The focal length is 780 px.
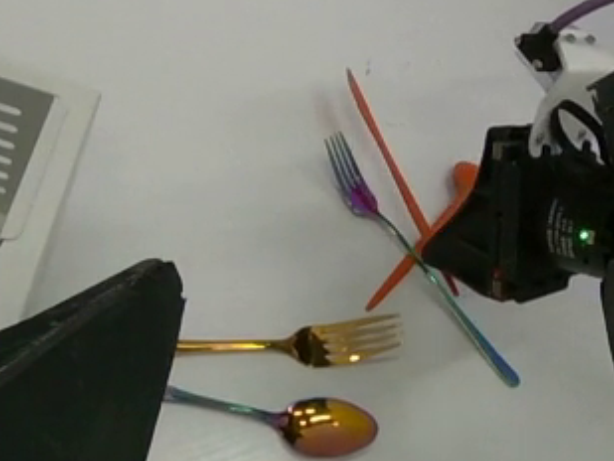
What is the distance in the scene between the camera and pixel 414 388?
1.600ft

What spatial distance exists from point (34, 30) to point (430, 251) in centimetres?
28.6

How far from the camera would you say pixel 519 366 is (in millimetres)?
528

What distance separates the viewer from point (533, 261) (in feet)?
1.382

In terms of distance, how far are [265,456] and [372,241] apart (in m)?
0.165

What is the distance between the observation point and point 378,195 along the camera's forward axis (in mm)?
554

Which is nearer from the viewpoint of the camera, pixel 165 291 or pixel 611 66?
pixel 165 291

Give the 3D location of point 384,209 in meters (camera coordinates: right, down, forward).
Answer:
(0.056, -0.015, 0.550)

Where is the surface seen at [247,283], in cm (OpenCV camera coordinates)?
(-3.4, 3.1, 47.9)

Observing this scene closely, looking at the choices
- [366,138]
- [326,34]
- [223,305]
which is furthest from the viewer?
[326,34]

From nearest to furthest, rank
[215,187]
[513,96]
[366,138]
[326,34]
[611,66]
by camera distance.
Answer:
[611,66] → [215,187] → [366,138] → [326,34] → [513,96]

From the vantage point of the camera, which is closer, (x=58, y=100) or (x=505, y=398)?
(x=58, y=100)

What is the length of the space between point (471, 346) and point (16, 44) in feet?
1.138

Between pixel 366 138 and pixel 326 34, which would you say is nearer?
pixel 366 138

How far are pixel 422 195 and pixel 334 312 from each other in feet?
0.426

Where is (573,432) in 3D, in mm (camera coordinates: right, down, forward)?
(182, 138, 518)

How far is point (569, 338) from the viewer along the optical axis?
559mm

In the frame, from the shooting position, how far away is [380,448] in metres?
0.459

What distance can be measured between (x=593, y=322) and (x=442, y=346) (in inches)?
5.73

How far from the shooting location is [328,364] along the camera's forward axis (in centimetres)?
47.1

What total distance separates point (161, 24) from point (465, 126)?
25.0 centimetres

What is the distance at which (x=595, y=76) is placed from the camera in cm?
38.9

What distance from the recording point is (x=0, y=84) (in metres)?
0.333
